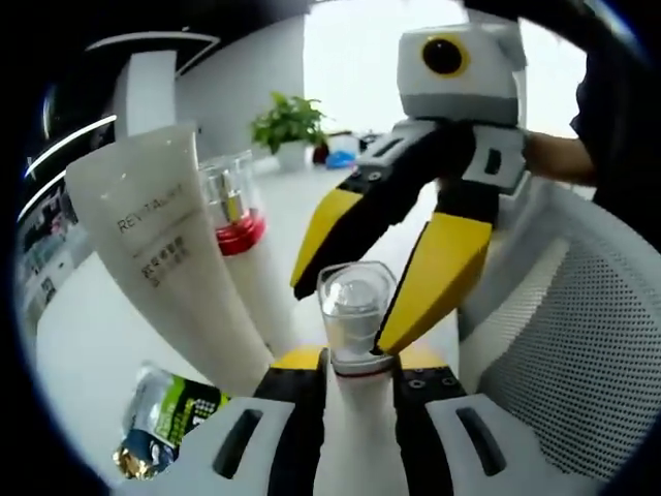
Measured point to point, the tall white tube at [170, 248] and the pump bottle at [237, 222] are 4.2 cm apart.
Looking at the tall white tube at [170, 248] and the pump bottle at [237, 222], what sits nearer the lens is the tall white tube.
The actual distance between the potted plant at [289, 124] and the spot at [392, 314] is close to 88.9 cm.
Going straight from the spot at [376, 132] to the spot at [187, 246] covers 158.5 cm.
